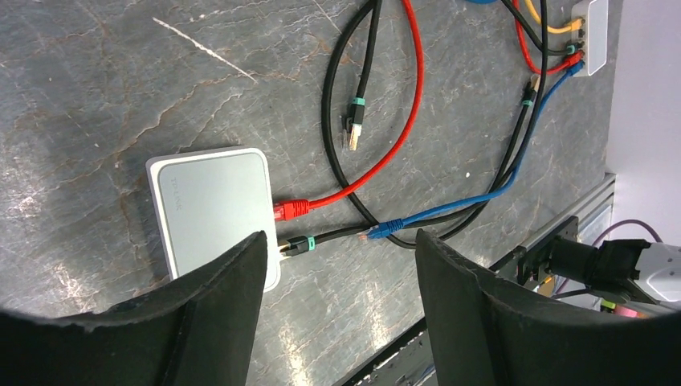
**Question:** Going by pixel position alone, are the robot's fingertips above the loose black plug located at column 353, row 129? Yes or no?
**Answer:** No.

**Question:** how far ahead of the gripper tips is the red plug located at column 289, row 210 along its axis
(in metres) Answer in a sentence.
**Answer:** Depth-wise, along the approach, the red plug located at column 289, row 210 lies in front of the fingers by 0.075 metres.

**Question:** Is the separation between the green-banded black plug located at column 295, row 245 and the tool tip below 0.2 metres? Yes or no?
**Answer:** yes

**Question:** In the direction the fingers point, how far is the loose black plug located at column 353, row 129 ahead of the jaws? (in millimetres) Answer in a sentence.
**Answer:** For the fingertips to be even with the loose black plug located at column 353, row 129, the arm must advance 143 millimetres.

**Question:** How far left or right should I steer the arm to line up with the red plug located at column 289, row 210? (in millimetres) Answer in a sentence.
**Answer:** Taken left-right from the claw, the red plug located at column 289, row 210 is located 40 millimetres to the left.

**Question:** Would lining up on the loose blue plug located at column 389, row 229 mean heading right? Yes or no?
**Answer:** yes

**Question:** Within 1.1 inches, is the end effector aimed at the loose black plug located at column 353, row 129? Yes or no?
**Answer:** no

